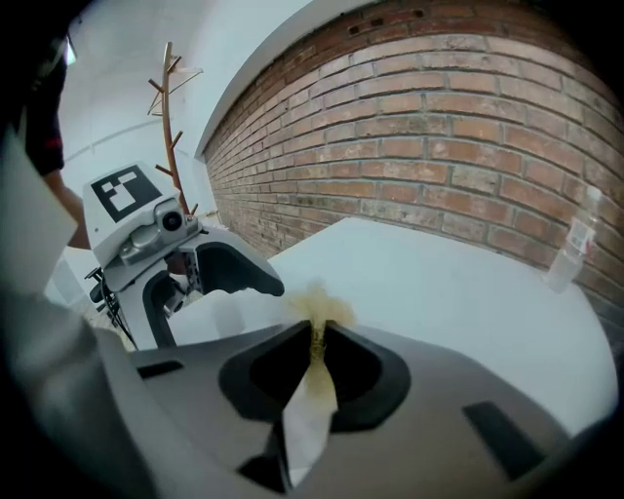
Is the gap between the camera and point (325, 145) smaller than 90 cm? Yes
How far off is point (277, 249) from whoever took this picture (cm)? Around 100.7 cm
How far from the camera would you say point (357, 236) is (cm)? Around 36.4 cm
